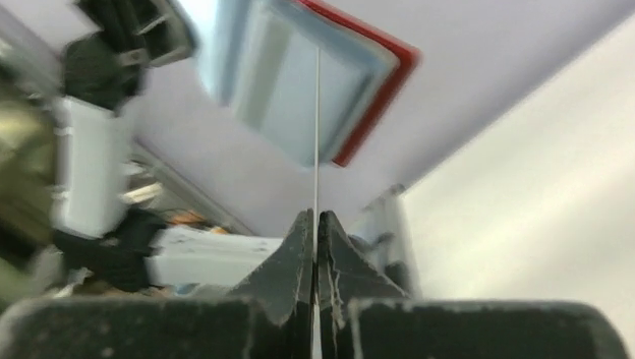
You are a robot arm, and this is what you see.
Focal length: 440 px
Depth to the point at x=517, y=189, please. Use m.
roughly 0.563 metres
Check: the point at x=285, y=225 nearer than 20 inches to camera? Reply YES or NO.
NO
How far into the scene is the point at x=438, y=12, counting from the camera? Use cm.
roughly 67.8 centimetres
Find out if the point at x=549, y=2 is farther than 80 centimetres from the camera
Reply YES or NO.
NO
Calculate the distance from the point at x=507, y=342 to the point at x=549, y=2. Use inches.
roughly 30.2 inches
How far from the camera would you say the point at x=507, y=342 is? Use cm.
roughly 3.2 centimetres
